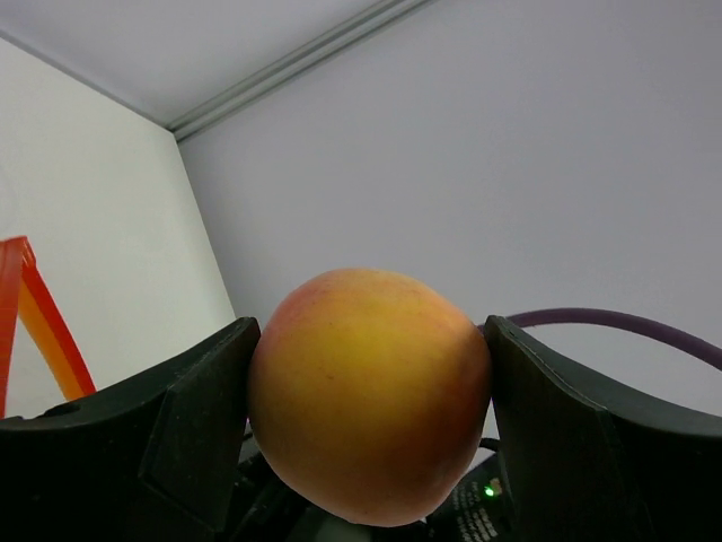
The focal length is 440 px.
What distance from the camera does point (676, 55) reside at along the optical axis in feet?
1.994

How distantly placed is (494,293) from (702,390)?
11.57 inches

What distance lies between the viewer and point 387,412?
4.13 inches

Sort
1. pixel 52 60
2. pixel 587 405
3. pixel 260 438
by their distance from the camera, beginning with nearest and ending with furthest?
pixel 587 405 < pixel 260 438 < pixel 52 60

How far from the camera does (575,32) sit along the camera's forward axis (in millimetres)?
645

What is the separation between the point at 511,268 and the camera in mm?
648

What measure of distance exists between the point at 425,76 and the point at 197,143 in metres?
0.419

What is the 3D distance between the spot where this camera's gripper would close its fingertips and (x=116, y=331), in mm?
416

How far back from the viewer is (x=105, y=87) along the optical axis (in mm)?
645

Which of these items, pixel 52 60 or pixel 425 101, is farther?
pixel 425 101

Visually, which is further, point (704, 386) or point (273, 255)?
point (273, 255)

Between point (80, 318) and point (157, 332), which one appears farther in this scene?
point (157, 332)

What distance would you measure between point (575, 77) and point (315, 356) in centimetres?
69.2

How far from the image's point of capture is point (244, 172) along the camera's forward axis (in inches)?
30.24

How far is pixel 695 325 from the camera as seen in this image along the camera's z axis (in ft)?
1.900

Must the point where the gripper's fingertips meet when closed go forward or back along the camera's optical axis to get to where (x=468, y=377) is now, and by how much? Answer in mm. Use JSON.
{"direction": "back", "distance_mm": 35}

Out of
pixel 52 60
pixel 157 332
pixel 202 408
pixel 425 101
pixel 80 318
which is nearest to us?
pixel 202 408

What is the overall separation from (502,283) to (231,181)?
19.21 inches

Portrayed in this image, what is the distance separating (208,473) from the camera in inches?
4.01

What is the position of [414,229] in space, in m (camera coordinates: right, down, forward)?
(0.074, -0.065, 0.688)

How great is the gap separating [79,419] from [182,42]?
700mm

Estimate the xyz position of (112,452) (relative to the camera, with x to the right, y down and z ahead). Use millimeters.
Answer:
(-38, 27, 65)

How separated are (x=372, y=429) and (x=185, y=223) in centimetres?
64.7

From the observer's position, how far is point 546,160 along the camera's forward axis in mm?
644

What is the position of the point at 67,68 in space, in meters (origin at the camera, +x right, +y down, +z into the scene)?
(-0.402, -0.273, 0.585)

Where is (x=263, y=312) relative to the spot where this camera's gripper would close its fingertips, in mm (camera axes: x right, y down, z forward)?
(-175, 49, 593)

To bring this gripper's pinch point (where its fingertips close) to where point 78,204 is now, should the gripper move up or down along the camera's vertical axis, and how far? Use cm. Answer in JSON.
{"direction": "up", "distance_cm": 9.4}
